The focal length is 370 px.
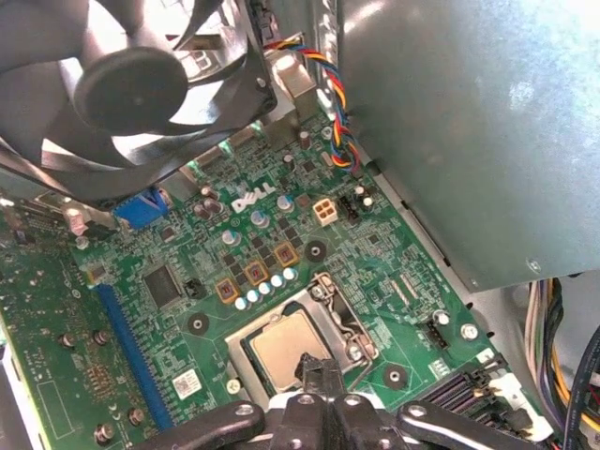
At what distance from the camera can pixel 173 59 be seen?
0.406 ft

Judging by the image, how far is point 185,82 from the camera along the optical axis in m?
0.133

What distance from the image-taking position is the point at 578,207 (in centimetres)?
9.5

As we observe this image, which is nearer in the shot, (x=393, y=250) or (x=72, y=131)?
(x=72, y=131)

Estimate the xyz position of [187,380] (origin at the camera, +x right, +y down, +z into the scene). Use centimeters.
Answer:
(-6.1, 8.2, 20.0)

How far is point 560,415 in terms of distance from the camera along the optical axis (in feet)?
0.551

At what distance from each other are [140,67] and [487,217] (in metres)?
0.134

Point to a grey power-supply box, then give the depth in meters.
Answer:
(478,122), 0.114 meters

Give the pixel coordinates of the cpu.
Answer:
[286,348]

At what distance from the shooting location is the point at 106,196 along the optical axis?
0.525 ft

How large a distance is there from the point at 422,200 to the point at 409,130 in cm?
4.6

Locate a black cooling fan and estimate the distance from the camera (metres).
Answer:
[131, 83], 0.120 metres

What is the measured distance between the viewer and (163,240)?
219 mm

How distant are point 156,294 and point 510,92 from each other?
0.194 m

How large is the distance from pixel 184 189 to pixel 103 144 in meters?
0.069

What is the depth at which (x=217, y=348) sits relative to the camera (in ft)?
0.663

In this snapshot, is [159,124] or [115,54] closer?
[115,54]

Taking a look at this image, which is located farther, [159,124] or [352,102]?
[352,102]

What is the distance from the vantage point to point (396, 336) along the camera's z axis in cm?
19.4

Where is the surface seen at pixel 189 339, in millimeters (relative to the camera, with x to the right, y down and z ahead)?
(-61, 61, 205)
